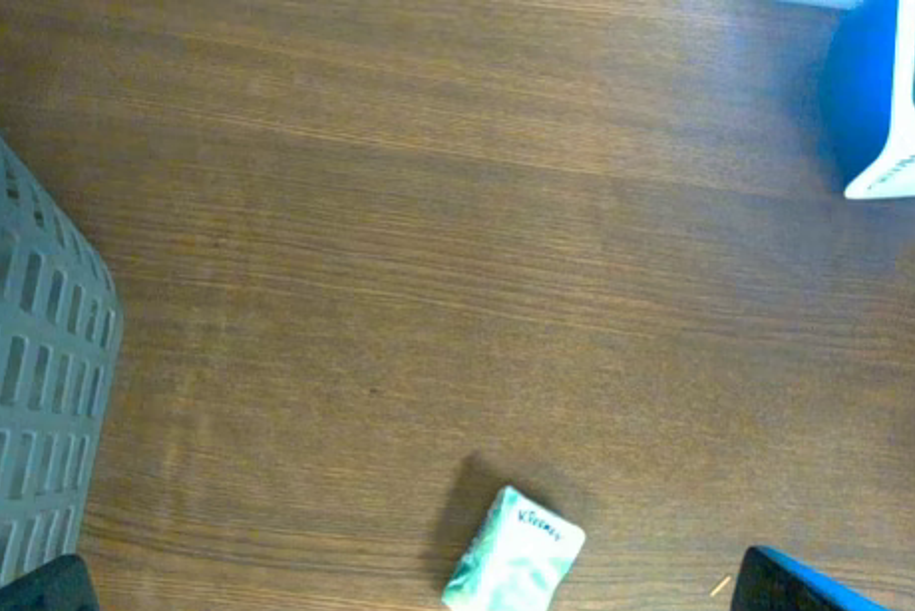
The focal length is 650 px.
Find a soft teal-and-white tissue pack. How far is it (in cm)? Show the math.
Pixel: (518, 560)
Endpoints: (470, 546), (554, 591)
Size in pixels = √((554 - 470)² + (591 - 546)²) = 95 px
Physical size ≈ 5.1 cm
Depth = focal length · physical size / size in pixels = 650 · 5.1 / 95 = 34.9 cm
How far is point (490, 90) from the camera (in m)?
0.437
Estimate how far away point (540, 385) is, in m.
0.403
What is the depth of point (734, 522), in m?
0.392
